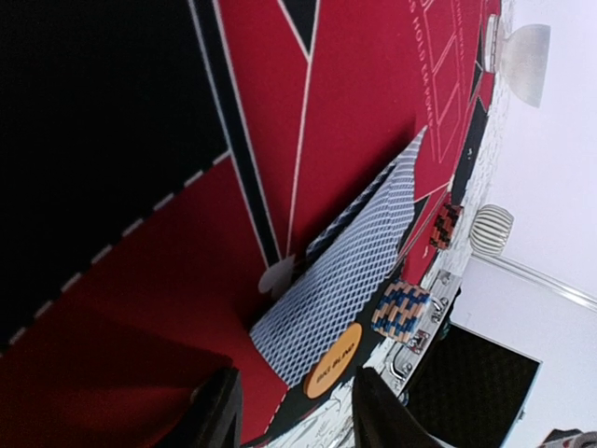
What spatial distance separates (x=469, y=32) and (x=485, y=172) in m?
0.379

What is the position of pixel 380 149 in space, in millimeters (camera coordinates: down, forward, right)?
(-27, 117, 32)

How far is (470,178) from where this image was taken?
354mm

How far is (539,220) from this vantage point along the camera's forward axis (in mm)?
684

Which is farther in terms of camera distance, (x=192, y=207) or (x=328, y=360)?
(x=328, y=360)

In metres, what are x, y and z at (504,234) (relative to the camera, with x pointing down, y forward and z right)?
(0.028, 0.513, 0.393)

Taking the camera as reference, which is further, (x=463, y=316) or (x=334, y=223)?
(x=463, y=316)

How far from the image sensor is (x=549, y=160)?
0.550 metres

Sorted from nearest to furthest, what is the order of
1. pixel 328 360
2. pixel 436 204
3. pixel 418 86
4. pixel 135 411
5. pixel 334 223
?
pixel 135 411, pixel 334 223, pixel 418 86, pixel 328 360, pixel 436 204

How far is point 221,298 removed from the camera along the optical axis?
0.254 ft

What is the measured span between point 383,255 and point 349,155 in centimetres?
6.2

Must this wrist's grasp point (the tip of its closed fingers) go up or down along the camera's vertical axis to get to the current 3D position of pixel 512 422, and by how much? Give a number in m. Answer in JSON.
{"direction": "down", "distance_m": 0.286}

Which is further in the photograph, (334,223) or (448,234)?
(448,234)

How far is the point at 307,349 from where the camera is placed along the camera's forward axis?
0.388 feet

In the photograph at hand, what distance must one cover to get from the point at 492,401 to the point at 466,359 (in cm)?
9.5

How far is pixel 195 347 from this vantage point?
7.6cm

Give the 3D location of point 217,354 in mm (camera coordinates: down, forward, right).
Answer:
(39, 85, -23)

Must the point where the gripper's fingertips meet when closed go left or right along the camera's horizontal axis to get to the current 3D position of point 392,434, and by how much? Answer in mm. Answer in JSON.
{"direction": "right", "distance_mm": 21}

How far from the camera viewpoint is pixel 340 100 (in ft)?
0.284

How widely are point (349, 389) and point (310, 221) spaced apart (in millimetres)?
217

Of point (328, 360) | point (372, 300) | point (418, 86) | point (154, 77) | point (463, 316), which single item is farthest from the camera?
point (463, 316)

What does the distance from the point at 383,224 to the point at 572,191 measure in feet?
2.437

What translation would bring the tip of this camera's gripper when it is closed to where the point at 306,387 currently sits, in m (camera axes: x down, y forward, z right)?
(0.032, 0.051, 0.005)

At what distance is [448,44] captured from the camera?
0.469ft

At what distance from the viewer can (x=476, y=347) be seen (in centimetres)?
48.2

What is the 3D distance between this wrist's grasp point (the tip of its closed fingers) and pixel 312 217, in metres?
0.053

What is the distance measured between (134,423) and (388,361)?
0.310 meters
